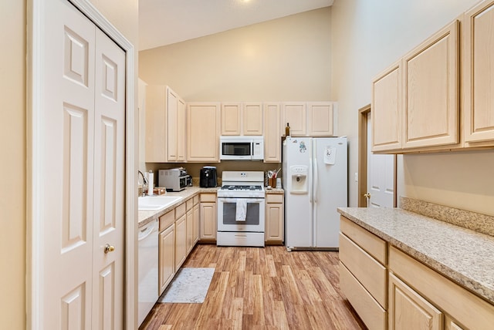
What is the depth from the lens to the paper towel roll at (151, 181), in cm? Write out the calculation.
Opposite edges: (150, 171), (150, 195)
True span across the view: about 31.6 cm
Span in the image = 195 - 171 = 24 px
Focal length: about 250 px
Distance from the camera = focal length * true span / span in the image = 250 * 31.6 / 24 = 329.2 cm
